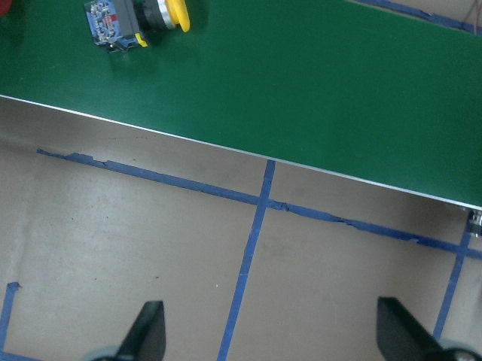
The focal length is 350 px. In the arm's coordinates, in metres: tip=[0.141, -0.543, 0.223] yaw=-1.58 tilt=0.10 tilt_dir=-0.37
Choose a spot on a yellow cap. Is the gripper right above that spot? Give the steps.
Yellow cap: pixel (181, 20)
Spot straight below the gripper: (246, 228)
Error right in the picture ≈ -0.056 m
Error up in the picture ≈ 0.193 m
Picture right, in the arm's axes = (cos(yaw), sin(yaw)) = (cos(-1.58), sin(-1.58)) = (-0.009, -1.000)
Picture up, in the arm's axes = (-sin(yaw), cos(yaw)) = (1.000, -0.009)
Move = error right × picture right + error up × picture up = -0.056 × (-0.009, -1.000) + 0.193 × (1.000, -0.009) = (0.194, 0.054) m
New position = tip + move = (0.141, -0.543) + (0.194, 0.054) = (0.335, -0.489) m
Distance to move = √(0.194² + 0.054²) = 0.201 m
Lined up (within 0.02 m)? 0.201 ≥ 0.02, so no
